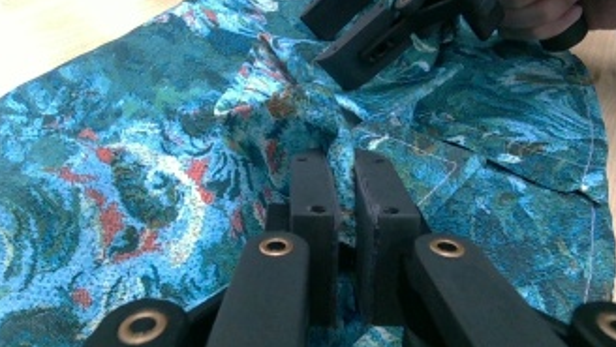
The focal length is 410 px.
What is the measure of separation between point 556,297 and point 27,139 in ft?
0.682

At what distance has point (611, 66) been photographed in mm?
248

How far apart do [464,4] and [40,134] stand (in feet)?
0.593

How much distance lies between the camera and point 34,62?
0.223 m

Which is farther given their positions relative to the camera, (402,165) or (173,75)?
(173,75)

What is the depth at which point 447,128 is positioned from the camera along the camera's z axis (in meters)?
0.196

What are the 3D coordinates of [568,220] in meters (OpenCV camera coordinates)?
(0.103, 0.018, 0.162)

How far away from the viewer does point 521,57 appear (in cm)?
23.4

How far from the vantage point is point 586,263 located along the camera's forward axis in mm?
152

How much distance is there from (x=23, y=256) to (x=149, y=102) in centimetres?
8.6

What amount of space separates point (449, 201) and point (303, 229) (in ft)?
0.348

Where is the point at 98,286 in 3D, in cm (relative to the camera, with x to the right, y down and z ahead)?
(-7.0, 3.7, 13.5)

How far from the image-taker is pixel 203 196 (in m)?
0.161

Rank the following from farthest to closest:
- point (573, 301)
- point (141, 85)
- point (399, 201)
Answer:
point (141, 85) → point (573, 301) → point (399, 201)

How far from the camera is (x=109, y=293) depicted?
5.28 inches

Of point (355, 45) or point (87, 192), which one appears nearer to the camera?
point (87, 192)

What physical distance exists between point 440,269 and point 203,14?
22.1cm

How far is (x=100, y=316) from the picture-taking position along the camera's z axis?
5.12 inches

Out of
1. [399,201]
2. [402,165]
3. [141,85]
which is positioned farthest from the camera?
[141,85]

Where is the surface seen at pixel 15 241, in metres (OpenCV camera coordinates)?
(-0.100, 0.023, 0.137)

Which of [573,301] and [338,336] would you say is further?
[573,301]

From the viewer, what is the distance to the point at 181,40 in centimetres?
22.4

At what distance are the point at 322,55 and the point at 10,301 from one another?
0.496 ft
